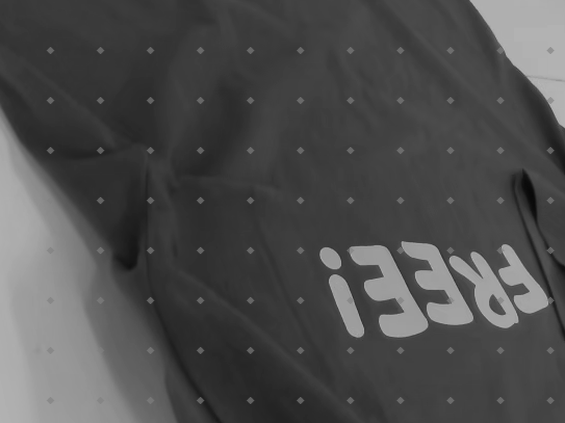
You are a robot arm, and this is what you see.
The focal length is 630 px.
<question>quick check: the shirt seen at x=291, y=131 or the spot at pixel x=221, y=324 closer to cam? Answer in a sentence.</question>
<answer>Measured from the camera, the closer of the shirt seen at x=291, y=131 and the spot at pixel x=221, y=324 is the spot at pixel x=221, y=324.</answer>
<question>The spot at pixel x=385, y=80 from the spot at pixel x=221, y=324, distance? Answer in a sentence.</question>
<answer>Taking depth into account, the spot at pixel x=385, y=80 and the spot at pixel x=221, y=324 are 28.0 cm apart.</answer>
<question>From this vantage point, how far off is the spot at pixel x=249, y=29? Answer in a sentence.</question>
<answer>In this image, the depth of the spot at pixel x=249, y=29 is roughly 41.6 cm.</answer>
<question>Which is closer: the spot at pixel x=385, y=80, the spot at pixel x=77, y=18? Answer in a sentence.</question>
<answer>Looking at the spot at pixel x=385, y=80 and the spot at pixel x=77, y=18, what sits nearer the lens is the spot at pixel x=77, y=18.</answer>
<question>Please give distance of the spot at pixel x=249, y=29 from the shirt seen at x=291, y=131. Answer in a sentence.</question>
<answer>The distance of the spot at pixel x=249, y=29 from the shirt seen at x=291, y=131 is about 8.8 cm.</answer>
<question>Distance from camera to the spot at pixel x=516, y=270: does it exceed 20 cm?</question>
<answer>yes</answer>
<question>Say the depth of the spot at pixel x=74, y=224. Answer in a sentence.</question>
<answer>The z-distance from the camera to the spot at pixel x=74, y=224 is 26.4 cm.</answer>
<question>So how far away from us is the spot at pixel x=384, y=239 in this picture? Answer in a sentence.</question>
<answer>The distance between the lens and the spot at pixel x=384, y=239 is 35.6 cm.</answer>
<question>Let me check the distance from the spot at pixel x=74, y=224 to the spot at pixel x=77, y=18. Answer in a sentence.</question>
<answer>A string stretched from the spot at pixel x=74, y=224 to the spot at pixel x=77, y=18 would measure 13.3 cm.</answer>
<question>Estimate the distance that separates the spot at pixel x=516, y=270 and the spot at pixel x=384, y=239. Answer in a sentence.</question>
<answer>The real-world distance between the spot at pixel x=516, y=270 and the spot at pixel x=384, y=239 is approximately 10.4 cm.</answer>
